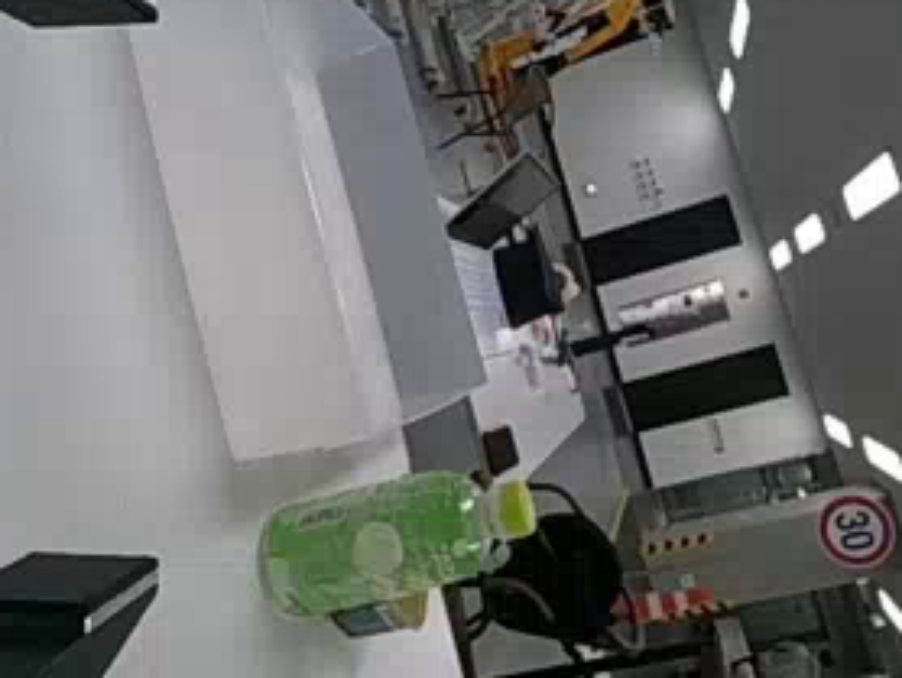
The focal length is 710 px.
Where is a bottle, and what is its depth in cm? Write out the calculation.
Location: (361, 546)
Edges: (259, 573), (533, 504)
Apparent size = sqrt((533 - 259)**2 + (573 - 504)**2) = 283 px
Real size ~ 15.9 cm
Distance = focal length * real size / apparent size = 710 * 15.9 / 283 = 39.9 cm
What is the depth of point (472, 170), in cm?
520.4
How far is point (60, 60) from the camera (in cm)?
35.8
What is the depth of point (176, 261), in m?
0.40
